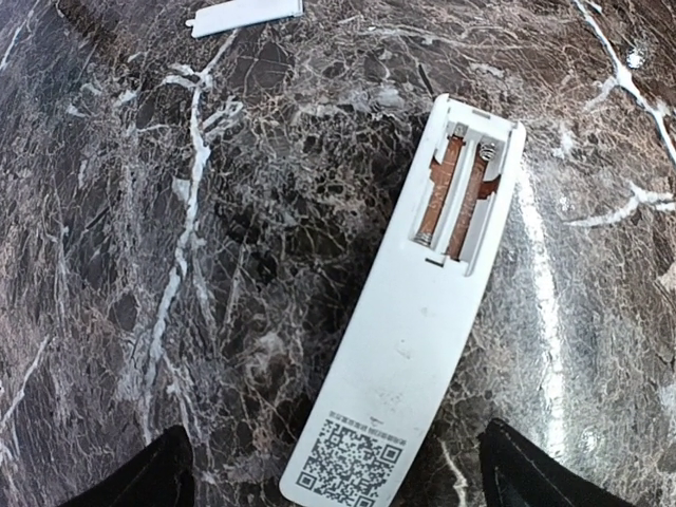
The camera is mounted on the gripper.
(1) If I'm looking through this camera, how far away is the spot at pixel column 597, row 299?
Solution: 11.5 centimetres.
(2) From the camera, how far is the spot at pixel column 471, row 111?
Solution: 11.6 centimetres.
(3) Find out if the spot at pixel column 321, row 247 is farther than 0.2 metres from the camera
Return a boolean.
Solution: False
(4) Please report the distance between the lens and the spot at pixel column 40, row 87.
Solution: 18.0 centimetres.
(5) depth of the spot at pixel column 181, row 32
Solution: 16.6 centimetres.
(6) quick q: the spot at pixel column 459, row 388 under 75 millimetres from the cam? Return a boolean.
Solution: False
